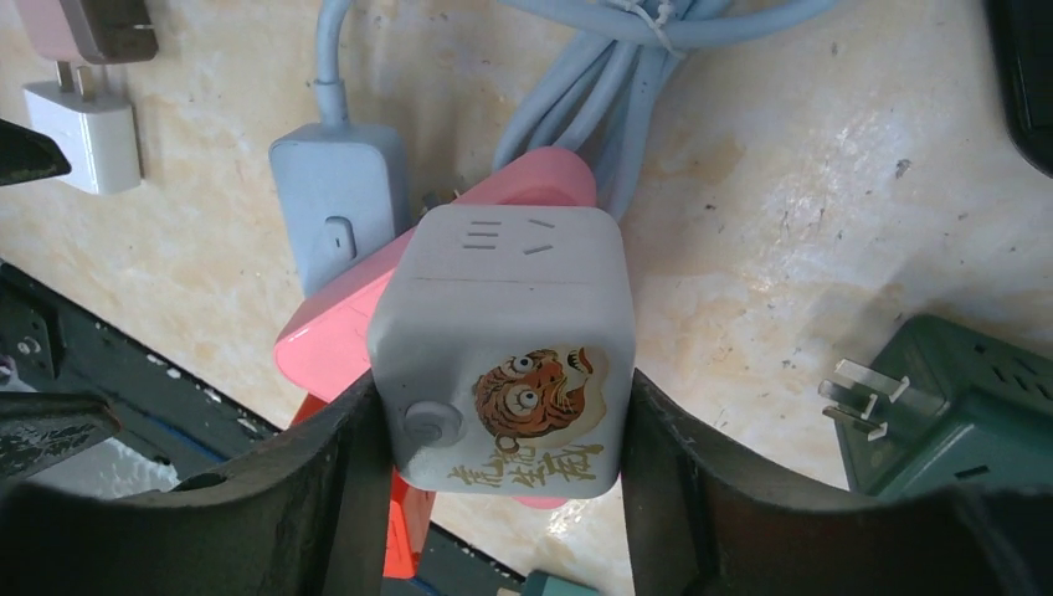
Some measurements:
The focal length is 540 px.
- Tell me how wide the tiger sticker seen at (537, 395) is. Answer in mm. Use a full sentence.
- From the image, the width of the tiger sticker seen at (537, 395) is estimated at 26 mm.
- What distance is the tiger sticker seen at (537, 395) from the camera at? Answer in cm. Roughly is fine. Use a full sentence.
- Looking through the camera, the tiger sticker seen at (537, 395) is about 11 cm away.
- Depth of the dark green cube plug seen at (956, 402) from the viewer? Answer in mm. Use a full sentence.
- The dark green cube plug seen at (956, 402) is at a depth of 151 mm.
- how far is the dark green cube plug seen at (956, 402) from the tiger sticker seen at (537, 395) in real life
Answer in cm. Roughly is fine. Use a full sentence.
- The tiger sticker seen at (537, 395) and the dark green cube plug seen at (956, 402) are 13 cm apart.
